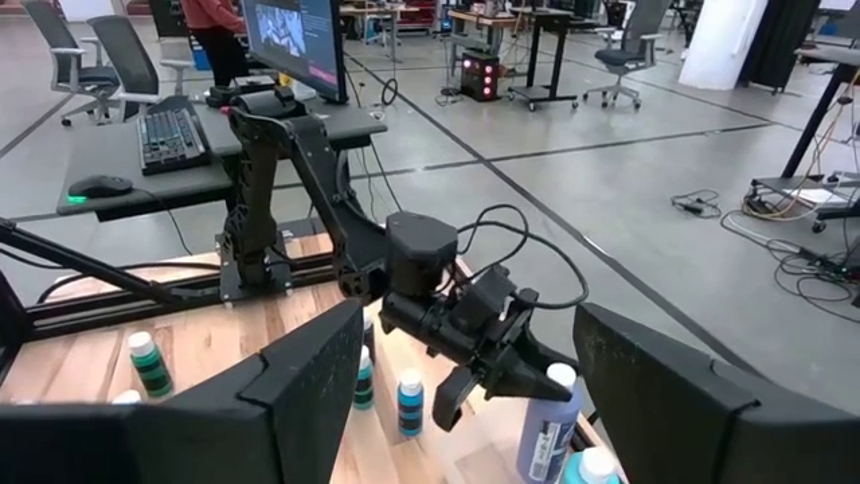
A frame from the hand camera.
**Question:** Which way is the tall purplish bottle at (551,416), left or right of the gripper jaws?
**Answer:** Right

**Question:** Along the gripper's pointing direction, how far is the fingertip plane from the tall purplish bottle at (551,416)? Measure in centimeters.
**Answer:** 26 centimeters

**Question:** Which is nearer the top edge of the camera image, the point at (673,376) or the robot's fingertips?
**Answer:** The robot's fingertips

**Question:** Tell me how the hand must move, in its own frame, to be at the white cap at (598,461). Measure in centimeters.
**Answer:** 14 centimeters to the right, 26 centimeters down and 20 centimeters forward

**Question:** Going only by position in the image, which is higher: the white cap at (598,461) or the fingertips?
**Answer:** The fingertips

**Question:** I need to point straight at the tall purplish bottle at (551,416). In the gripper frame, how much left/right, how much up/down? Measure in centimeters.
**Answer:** 11 centimeters to the right and 26 centimeters down

